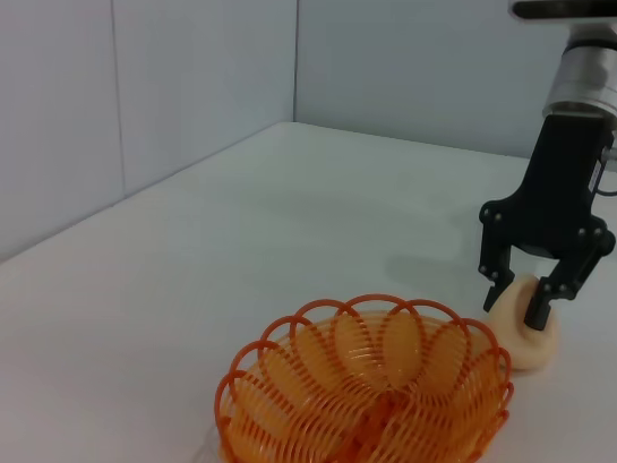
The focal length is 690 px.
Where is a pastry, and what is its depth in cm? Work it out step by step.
Position in the image: (532, 342)
Edges: (505, 291), (548, 361)
Size in the image = sqrt((548 - 505)**2 + (361 - 291)**2) = 82 px
Physical size ~ 5.8 cm
Distance from the camera = focal length * physical size / size in the image = 690 * 5.8 / 82 = 48.8 cm
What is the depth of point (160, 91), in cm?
68.5
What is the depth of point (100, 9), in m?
0.581
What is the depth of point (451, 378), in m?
0.399
